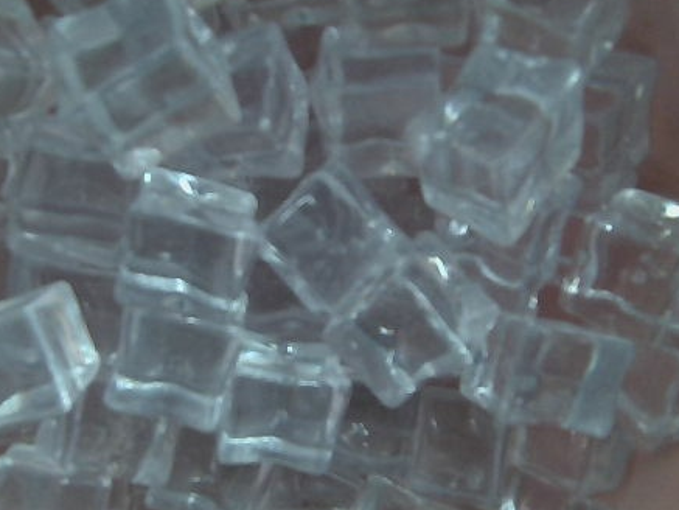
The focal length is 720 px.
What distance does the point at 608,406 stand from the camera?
142 millimetres

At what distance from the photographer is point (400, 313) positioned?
0.139 metres

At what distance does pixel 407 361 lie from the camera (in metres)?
0.142

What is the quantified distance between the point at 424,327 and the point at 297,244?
2.9 centimetres

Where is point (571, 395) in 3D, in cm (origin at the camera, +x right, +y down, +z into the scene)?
(4.6, 2.8, 14.3)

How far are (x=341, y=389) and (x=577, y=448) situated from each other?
0.058 m

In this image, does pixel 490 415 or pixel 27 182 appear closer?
pixel 27 182

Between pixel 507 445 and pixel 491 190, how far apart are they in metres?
0.064

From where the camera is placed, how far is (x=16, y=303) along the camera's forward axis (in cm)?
13.3

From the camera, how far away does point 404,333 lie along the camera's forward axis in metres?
0.140

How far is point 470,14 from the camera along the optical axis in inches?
4.98

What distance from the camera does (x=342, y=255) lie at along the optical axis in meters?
0.138

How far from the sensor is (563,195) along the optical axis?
143mm

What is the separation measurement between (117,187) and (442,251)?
6.2 cm

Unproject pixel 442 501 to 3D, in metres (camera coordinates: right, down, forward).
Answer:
(0.023, 0.055, 0.159)

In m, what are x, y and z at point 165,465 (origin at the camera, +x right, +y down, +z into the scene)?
(-0.037, 0.045, 0.151)

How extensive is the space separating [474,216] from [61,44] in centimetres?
7.8

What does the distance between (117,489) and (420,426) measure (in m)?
0.068

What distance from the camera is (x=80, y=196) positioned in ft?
0.430

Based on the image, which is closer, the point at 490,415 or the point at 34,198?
the point at 34,198

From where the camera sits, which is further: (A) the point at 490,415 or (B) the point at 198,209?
(A) the point at 490,415
